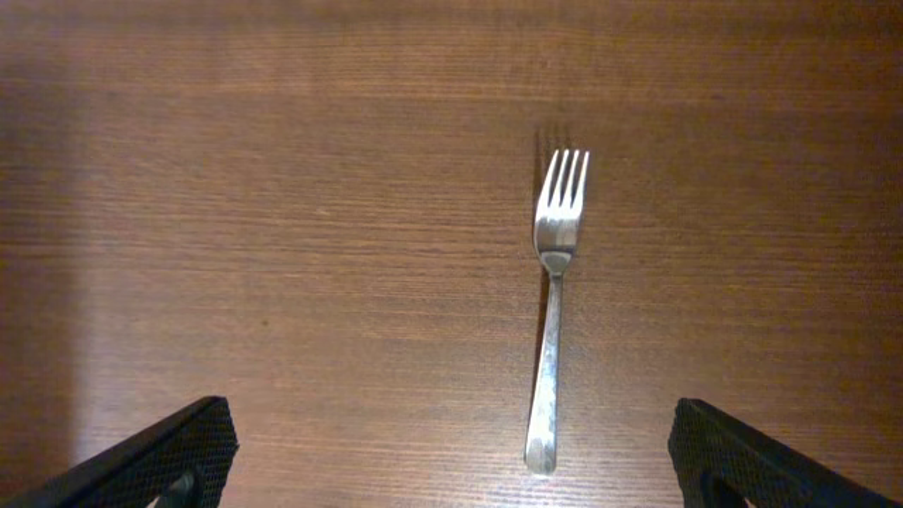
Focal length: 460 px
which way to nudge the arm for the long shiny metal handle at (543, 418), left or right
Right.
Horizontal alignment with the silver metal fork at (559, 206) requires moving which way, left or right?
Right.
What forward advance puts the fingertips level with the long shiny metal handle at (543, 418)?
Approx. 13.3 cm.
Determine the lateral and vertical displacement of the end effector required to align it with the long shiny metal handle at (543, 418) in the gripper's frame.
5.6 cm right, 13.0 cm down.
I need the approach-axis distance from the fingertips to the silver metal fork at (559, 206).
Approx. 17.6 cm.
